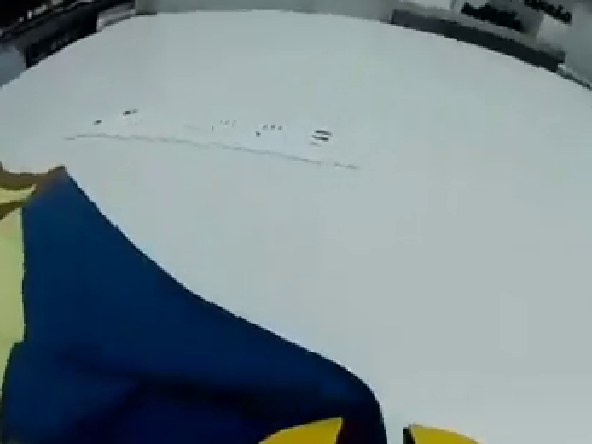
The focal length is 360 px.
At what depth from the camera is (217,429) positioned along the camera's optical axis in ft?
0.388

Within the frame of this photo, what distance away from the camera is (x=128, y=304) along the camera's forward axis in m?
0.156

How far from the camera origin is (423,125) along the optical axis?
0.314 metres

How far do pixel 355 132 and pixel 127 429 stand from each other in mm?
264

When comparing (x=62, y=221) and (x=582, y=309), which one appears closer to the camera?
(x=582, y=309)

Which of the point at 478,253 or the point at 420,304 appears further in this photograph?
the point at 478,253

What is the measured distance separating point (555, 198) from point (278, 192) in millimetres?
222

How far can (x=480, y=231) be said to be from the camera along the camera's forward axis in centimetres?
20.7

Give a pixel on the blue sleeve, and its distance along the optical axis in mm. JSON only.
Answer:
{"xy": [178, 379], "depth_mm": 128}

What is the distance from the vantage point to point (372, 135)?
29.0cm

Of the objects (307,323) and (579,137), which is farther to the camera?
(579,137)

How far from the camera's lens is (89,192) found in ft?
0.769

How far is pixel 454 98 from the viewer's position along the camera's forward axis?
380 millimetres

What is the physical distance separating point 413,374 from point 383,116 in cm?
24.8

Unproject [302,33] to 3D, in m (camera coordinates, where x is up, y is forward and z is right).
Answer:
(0.330, 0.570, -0.002)

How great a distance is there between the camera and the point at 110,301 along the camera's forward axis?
0.158 metres

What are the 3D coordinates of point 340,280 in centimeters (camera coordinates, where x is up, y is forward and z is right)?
(-3.0, 17.8, 2.2)

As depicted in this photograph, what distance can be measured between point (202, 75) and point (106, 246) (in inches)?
10.93
